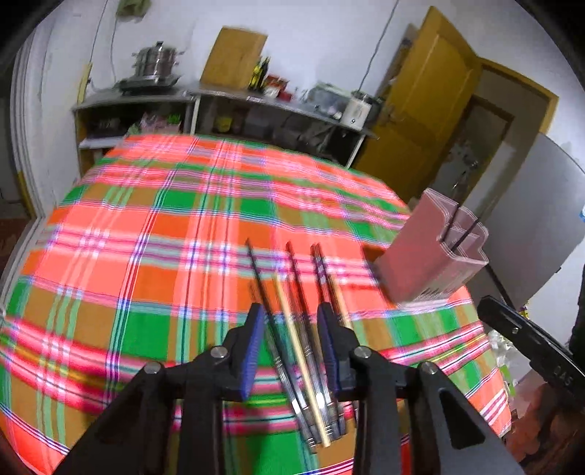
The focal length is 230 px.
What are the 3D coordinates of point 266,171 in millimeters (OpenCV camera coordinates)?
(-44, -155, 417)

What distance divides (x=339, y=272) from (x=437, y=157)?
6.656 feet

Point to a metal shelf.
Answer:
(227, 99)

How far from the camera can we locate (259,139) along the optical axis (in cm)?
139.1

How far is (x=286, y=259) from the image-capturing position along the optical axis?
27.0 cm

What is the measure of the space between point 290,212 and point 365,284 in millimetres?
149

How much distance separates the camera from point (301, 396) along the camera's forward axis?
16.6 centimetres

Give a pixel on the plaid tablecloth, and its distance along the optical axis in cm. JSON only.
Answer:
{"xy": [165, 227], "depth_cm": 23.8}

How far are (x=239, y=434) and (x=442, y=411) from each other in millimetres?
153

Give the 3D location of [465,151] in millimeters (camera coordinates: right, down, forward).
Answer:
(2915, -1653, 2571)

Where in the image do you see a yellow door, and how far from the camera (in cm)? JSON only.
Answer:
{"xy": [428, 106], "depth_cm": 117.7}

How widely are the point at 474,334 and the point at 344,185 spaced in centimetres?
42.7

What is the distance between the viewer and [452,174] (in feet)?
9.44

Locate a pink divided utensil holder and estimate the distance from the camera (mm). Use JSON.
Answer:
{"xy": [435, 256], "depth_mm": 225}

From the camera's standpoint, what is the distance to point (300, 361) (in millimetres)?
189

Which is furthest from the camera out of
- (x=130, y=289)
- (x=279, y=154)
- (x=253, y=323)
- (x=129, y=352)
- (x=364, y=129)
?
(x=364, y=129)

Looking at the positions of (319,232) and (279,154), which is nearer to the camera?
(319,232)

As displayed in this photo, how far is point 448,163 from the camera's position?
2734 mm

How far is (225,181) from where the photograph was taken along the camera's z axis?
337mm

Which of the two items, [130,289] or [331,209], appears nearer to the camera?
[130,289]

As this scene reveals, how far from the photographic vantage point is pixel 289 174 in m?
0.43

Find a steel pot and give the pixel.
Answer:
(157, 62)

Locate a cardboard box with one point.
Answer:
[234,59]
